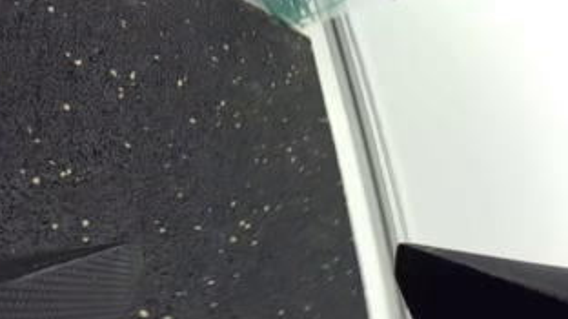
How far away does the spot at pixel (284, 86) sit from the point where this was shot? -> 49.6 cm
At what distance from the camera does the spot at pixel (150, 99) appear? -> 32.4 cm
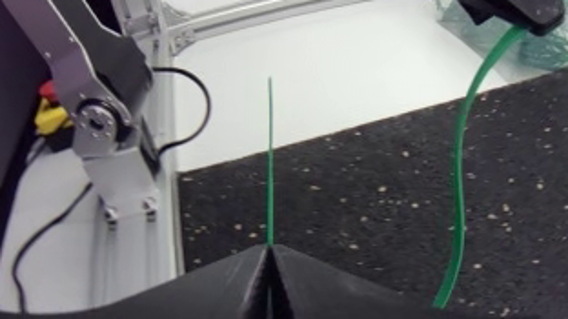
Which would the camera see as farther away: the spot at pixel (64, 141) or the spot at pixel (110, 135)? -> the spot at pixel (64, 141)
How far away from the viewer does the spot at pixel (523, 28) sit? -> 9.7 cm
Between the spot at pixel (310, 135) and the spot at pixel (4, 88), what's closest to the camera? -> the spot at pixel (310, 135)
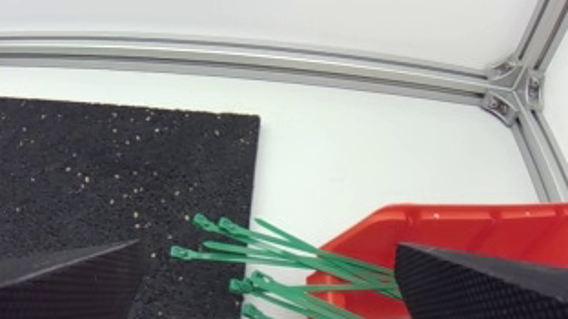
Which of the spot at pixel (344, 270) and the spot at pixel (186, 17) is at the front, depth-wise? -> the spot at pixel (344, 270)
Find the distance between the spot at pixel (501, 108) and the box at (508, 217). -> 30.9 cm
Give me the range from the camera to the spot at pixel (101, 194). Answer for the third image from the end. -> 26.3 cm
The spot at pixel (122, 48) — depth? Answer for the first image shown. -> 31.5 cm
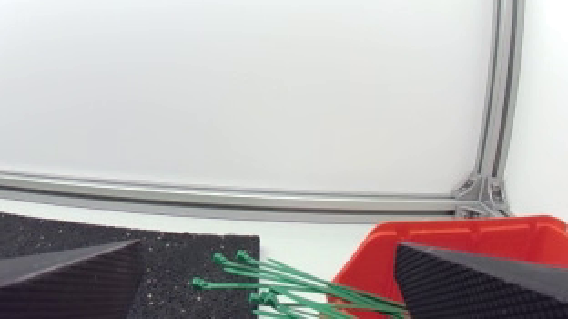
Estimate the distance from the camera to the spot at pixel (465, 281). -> 7.2 cm
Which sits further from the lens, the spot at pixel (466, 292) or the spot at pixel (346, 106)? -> the spot at pixel (346, 106)
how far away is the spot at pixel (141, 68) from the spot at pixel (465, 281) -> 60.0 cm
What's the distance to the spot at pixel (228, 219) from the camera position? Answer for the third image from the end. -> 38.2 cm
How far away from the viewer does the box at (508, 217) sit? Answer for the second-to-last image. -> 28.2 cm
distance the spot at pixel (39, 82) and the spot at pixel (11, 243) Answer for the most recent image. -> 28.6 cm
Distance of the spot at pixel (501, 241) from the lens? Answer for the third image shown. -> 30.6 cm
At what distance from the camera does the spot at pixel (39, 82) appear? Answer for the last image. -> 58.9 cm
